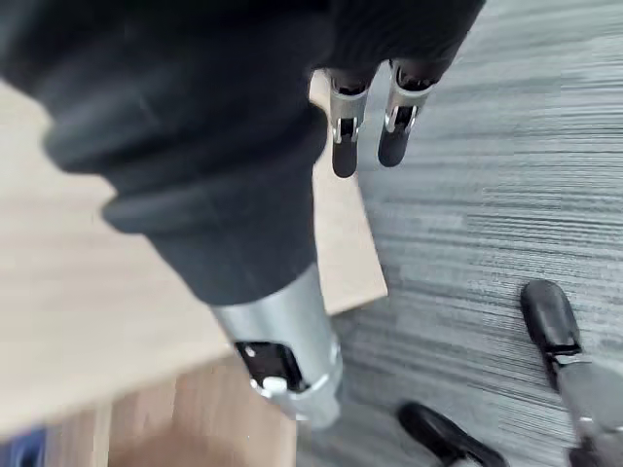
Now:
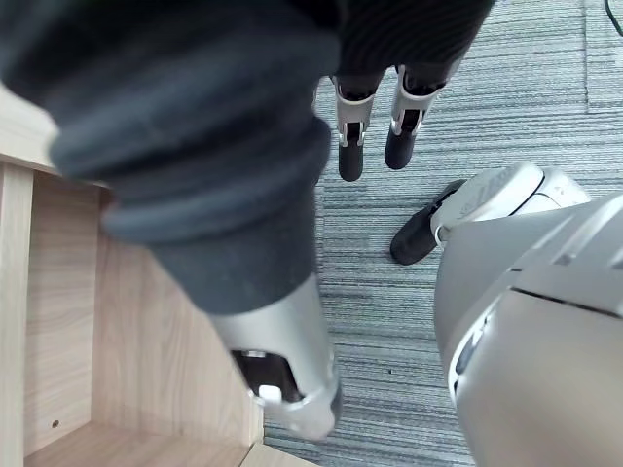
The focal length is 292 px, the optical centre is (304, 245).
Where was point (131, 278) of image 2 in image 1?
hidden
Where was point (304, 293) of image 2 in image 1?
on the gripper
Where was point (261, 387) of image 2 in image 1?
on the gripper
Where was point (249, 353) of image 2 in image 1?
on the gripper
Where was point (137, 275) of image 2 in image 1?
hidden
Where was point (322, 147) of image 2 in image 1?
on the gripper
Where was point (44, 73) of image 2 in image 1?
on the gripper
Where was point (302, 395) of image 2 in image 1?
on the gripper
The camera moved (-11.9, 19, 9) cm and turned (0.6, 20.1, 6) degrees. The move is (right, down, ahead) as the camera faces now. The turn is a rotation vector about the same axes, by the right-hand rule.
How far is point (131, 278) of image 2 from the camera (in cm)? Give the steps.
In image 1: hidden, so can't triangulate
Estimated depth ~ 57.9 cm
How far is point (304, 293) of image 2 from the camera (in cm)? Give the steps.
In image 1: it moves with the camera, so can't triangulate
Estimated depth ~ 6.8 cm
